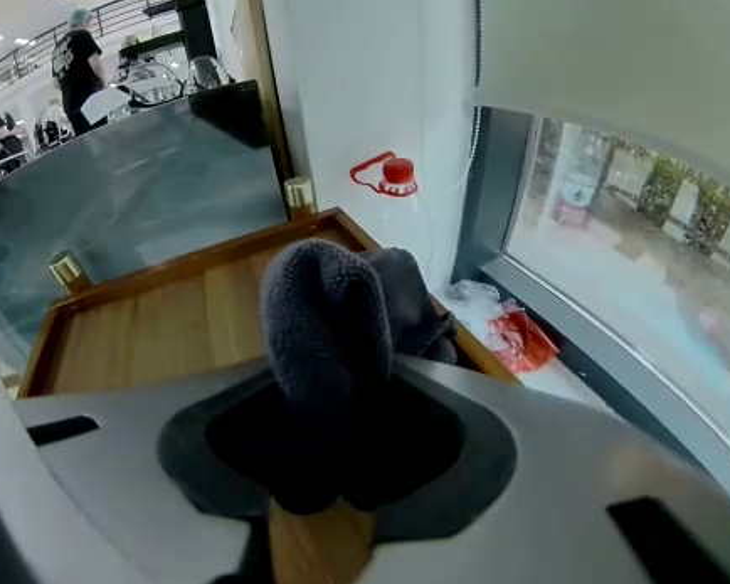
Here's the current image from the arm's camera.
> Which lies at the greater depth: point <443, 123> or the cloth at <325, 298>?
Point <443, 123>
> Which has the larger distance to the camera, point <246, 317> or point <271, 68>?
Point <271, 68>
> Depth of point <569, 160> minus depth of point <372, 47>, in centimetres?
Around 20.4 centimeters
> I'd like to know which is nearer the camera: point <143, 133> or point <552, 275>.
Point <143, 133>
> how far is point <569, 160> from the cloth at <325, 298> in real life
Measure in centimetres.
Around 57.2 centimeters
